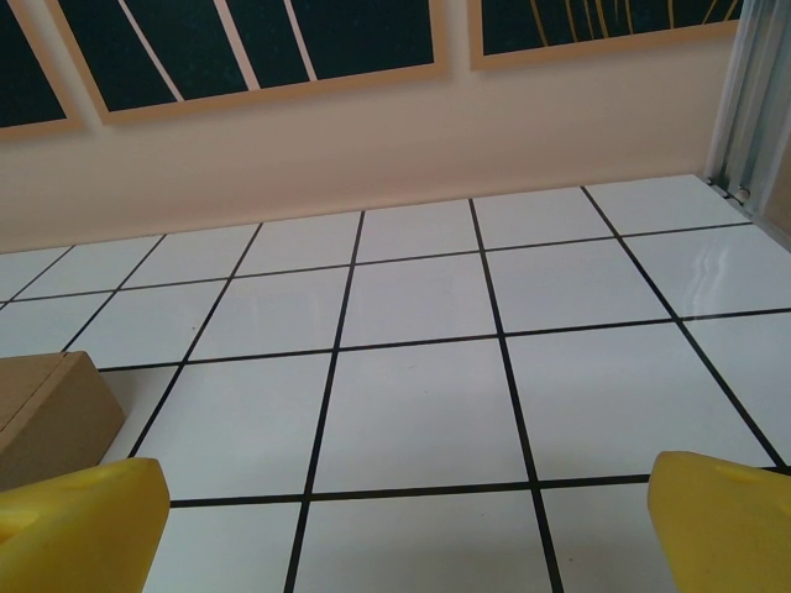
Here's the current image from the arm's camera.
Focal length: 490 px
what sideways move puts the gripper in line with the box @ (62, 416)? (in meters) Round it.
left 0.16 m
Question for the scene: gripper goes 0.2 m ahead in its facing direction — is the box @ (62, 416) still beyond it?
no
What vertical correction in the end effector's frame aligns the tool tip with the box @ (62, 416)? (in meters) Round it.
down 0.08 m
